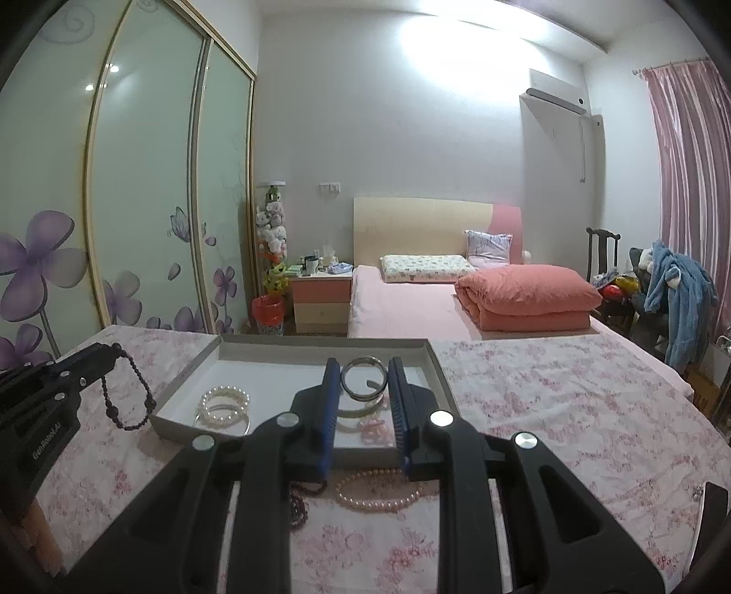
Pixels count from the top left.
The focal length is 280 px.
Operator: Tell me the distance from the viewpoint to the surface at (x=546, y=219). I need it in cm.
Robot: I'd estimate 220.5 cm.
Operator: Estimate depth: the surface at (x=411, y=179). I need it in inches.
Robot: It's roughly 84.2 in from the lens.
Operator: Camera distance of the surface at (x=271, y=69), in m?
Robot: Maybe 1.808 m.
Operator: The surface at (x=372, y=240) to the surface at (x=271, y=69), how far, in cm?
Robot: Approximately 188.9 cm.
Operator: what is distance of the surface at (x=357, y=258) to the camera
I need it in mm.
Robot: 2246 mm.
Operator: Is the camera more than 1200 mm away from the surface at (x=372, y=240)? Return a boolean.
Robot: true
